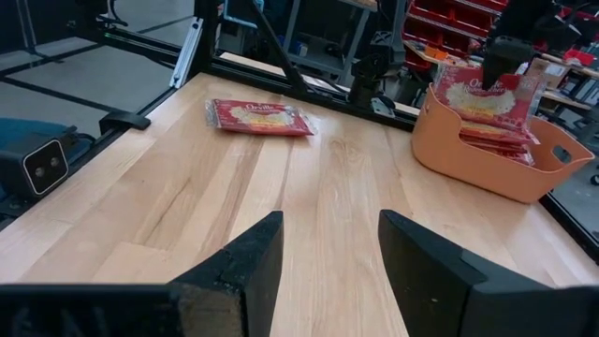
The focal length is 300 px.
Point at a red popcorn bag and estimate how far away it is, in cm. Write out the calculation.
Location: (250, 117)
Edges: (207, 113), (309, 122)
Span in the image = √((309 - 207)² + (122 - 113)²) = 102 px
Actual span ≈ 17.8 cm
Distance from the camera = focal length × actual span / span in the image = 300 × 17.8 / 102 = 52.4 cm
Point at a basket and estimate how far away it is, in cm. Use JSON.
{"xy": [522, 183], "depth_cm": 51.3}
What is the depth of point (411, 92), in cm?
306.5
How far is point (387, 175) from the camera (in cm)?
49.7
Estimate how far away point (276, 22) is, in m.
2.421
